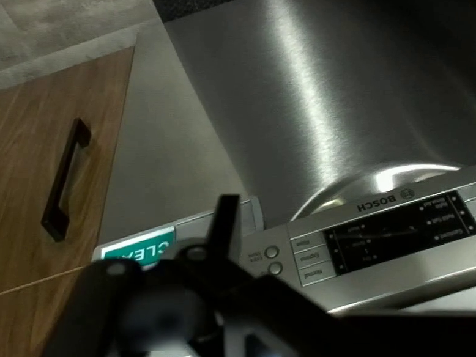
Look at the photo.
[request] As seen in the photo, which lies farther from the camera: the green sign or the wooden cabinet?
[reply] Of the green sign and the wooden cabinet, the camera is farther from the wooden cabinet.
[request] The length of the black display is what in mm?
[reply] The physical length of the black display comes to roughly 120 mm.
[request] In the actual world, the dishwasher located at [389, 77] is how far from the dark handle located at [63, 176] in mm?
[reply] The actual distance between the dishwasher and the dark handle is close to 432 mm.
